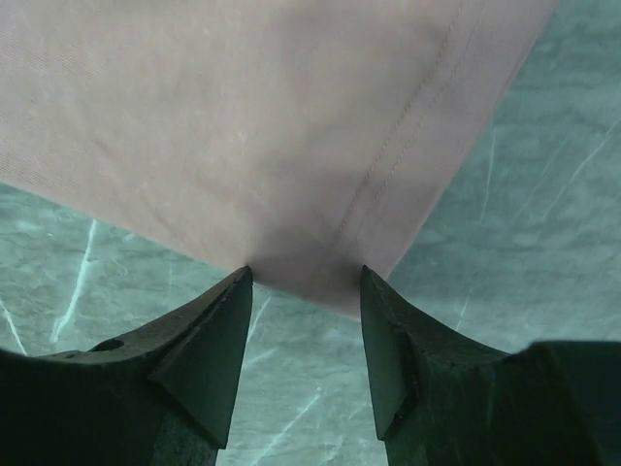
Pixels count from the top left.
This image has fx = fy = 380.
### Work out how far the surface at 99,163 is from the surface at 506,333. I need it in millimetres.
183 mm

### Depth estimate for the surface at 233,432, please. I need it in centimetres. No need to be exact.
22 cm

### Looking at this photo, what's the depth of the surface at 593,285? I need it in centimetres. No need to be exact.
16 cm

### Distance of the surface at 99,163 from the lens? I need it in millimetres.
135 mm

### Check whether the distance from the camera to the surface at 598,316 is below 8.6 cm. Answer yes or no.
No

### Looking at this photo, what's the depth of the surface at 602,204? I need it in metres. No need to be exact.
0.14 m

